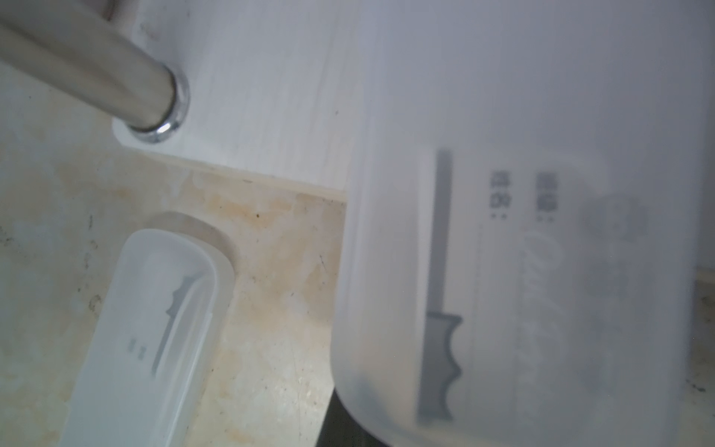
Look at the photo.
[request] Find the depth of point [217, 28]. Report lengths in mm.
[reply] ~105 mm
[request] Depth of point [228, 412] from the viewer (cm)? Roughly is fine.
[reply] ~16 cm
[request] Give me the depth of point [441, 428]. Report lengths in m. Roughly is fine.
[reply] ~0.06 m
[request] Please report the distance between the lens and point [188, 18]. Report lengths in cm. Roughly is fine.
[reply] ~11 cm
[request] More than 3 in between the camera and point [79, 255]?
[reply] Yep
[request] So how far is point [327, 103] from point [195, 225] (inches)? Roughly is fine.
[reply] ~5 in
